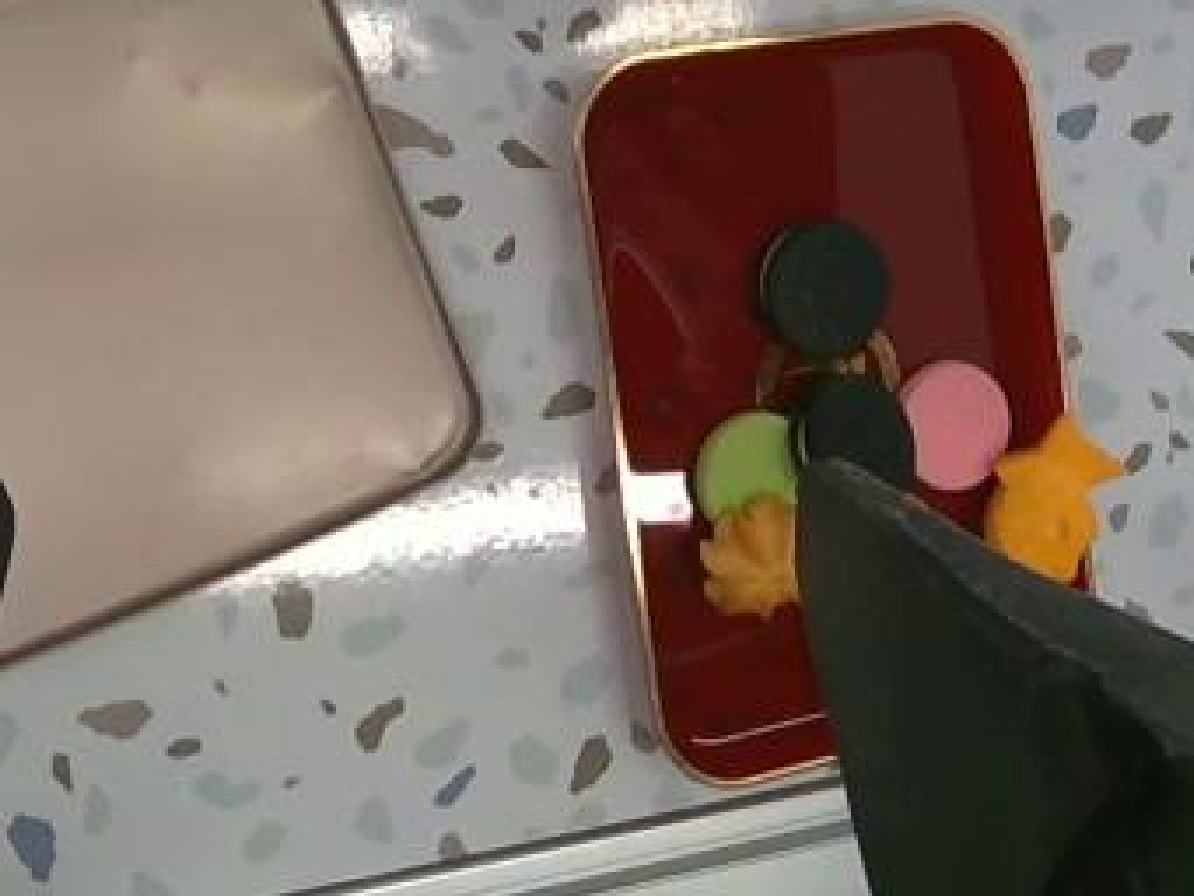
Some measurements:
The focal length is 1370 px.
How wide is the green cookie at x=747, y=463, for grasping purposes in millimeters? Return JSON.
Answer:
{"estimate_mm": 33}
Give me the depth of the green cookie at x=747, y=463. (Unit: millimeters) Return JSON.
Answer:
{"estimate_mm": 450}
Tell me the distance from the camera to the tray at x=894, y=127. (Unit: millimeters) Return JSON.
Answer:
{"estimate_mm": 473}
